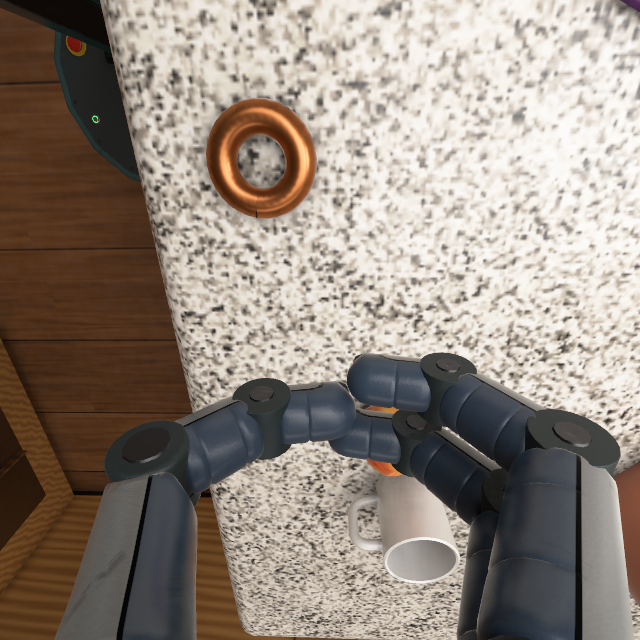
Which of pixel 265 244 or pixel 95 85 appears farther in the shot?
pixel 95 85

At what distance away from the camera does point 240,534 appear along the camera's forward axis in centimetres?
52.2

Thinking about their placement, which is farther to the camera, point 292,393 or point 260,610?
point 260,610

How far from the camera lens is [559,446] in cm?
6.4

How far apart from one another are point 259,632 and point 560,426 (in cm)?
80.3

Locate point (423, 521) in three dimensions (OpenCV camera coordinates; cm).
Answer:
(10.9, 21.2, 37.7)

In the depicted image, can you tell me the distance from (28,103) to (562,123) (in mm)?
1501

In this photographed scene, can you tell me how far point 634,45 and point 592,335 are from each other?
0.242 meters

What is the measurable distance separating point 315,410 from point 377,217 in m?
0.259

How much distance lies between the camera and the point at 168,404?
1651 millimetres

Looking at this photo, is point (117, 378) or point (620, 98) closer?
point (620, 98)

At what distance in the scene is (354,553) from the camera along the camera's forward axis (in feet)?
1.744

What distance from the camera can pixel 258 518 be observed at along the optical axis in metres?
0.504

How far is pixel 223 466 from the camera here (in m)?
0.082

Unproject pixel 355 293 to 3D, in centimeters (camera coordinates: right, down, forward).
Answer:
(3.5, -2.6, 35.1)

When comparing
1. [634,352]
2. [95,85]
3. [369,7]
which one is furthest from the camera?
[95,85]

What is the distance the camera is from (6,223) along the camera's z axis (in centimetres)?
130.8

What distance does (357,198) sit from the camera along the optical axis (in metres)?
0.312

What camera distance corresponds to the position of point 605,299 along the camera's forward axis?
344 millimetres

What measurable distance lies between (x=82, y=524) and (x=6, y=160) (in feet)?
5.227

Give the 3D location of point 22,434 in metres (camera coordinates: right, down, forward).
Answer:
(-1.284, 0.494, 1.548)

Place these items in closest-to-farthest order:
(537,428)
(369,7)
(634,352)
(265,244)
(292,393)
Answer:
(537,428) < (292,393) < (369,7) < (265,244) < (634,352)

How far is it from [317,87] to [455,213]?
0.153 metres
